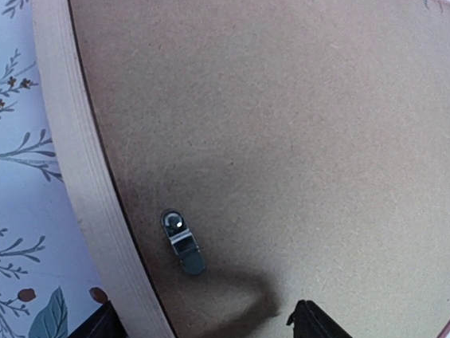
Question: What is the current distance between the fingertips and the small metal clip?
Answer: about 32 mm

